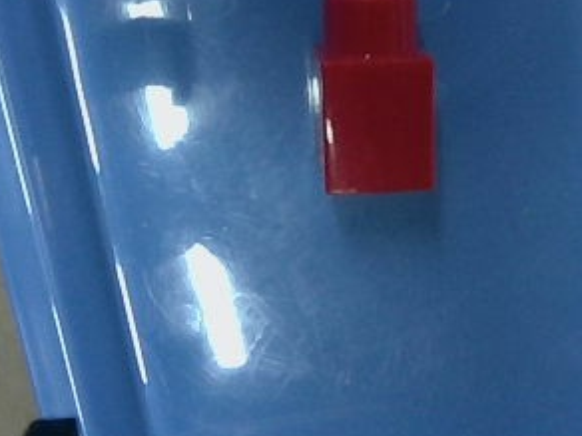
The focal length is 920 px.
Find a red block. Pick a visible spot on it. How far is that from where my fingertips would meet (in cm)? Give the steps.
Where the fingertips would meet: pixel (358, 434), depth ≈ 16.0 cm
Red block: pixel (375, 70), depth ≈ 24.9 cm
Forward = object depth − fingertip depth = 24.9 − 16.0 = 8.9 cm
Right of the fingertips ≈ 1.2 cm
Down from the fingertips ≈ -6.6 cm
Straight-line distance = √(forward² + right² + down²) = √(8.9² + 1.2² + (-6.6)²) = 11.1 cm
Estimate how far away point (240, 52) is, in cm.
27.5
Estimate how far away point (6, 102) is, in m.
0.25
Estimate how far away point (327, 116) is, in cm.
25.1
